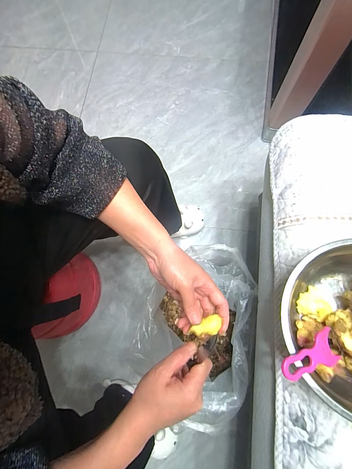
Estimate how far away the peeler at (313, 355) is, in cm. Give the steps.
Opposite edges: (281, 369), (330, 330)
Actual size ≈ 7.7 cm
Apparent size = √((330 − 281)² + (369 − 330)²) = 63 px
Focal length ≈ 220 px
Depth = focal length × actual size ÷ apparent size = 220 × 7.7 ÷ 63 = 26.9 cm
